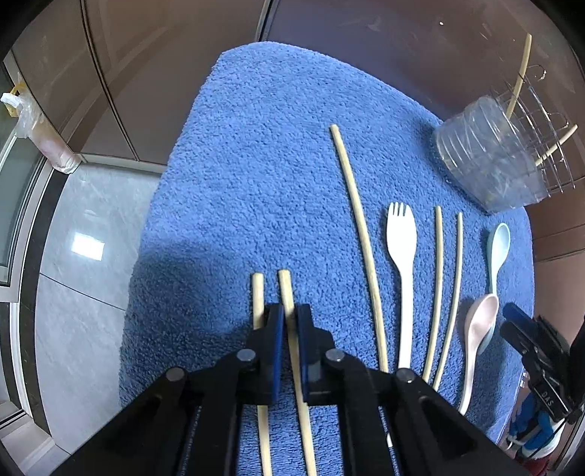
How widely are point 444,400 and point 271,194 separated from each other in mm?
131

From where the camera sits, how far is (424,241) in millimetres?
163

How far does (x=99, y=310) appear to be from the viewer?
42.7cm

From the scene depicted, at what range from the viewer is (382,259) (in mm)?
147

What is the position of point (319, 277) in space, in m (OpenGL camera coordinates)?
(0.015, -0.023, -0.131)

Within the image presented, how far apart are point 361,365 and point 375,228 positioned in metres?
0.100

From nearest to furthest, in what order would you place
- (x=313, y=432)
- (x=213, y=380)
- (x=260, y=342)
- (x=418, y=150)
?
(x=213, y=380)
(x=260, y=342)
(x=313, y=432)
(x=418, y=150)

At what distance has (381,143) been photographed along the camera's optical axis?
0.172m

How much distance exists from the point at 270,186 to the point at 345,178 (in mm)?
53

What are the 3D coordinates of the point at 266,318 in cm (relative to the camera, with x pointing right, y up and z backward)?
(-1.4, -4.2, -11.6)

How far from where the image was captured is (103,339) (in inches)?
16.20

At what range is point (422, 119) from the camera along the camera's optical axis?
206 mm

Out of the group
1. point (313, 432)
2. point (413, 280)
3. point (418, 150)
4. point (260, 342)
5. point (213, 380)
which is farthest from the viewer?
point (418, 150)

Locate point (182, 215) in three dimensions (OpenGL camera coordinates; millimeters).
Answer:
(-61, 13, -116)

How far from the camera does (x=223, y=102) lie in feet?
0.460

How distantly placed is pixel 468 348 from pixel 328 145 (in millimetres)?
215

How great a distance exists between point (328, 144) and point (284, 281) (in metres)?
0.101

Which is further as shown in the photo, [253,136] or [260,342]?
[253,136]

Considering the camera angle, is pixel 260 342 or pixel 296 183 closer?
pixel 260 342

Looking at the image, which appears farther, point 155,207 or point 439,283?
point 439,283

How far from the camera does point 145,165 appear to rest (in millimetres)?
478

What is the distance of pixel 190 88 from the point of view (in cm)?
25.4

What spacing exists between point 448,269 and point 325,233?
0.123m
